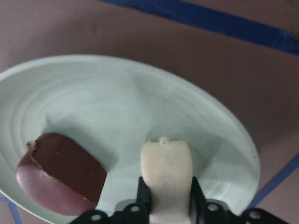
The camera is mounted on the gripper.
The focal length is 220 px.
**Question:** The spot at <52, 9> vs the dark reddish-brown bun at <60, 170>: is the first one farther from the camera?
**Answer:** No.

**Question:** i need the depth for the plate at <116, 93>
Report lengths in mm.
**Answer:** Approx. 133 mm.

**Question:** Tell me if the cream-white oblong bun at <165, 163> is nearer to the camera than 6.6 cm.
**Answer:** No.

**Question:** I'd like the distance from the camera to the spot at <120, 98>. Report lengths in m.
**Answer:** Approx. 0.136 m.

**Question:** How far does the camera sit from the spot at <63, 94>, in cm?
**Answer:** Approx. 13.7 cm.

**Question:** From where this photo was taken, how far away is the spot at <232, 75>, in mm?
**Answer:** Approx. 121 mm.

